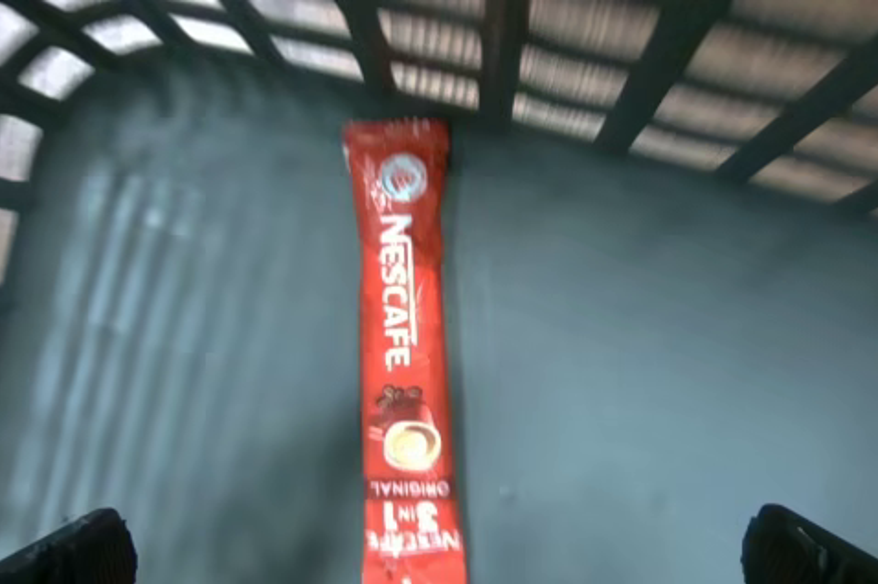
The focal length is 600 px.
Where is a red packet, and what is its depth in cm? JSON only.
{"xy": [397, 149], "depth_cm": 19.3}
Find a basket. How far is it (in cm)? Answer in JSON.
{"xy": [103, 190], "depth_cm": 20.6}
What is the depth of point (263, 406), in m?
0.205
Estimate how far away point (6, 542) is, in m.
0.209
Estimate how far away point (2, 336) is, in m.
0.201
